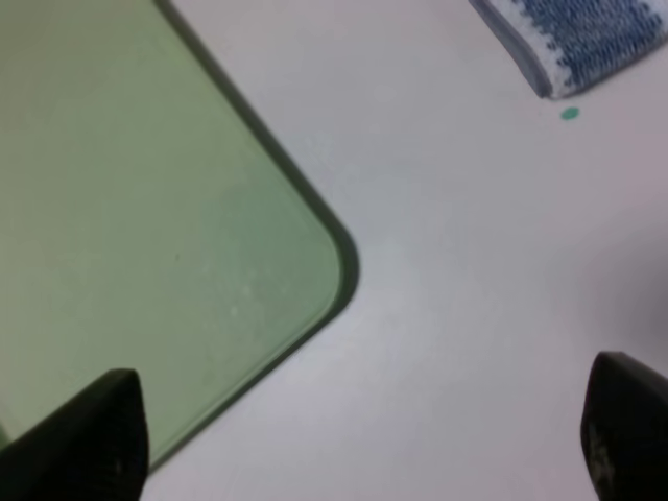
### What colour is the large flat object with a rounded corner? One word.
Green

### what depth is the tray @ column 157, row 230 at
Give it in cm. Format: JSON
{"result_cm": 38.5}

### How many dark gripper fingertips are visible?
Two fingertips

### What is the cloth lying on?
The cloth is lying on a white surface.

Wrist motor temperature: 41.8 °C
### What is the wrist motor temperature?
The wrist motor temperature is 41.8 °C.

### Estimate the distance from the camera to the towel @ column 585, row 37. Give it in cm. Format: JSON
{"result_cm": 29.0}

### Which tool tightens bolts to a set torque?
A torque wrench

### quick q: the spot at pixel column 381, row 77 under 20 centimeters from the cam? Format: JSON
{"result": false}

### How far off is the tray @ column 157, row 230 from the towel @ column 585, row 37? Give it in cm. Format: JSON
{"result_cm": 25.5}

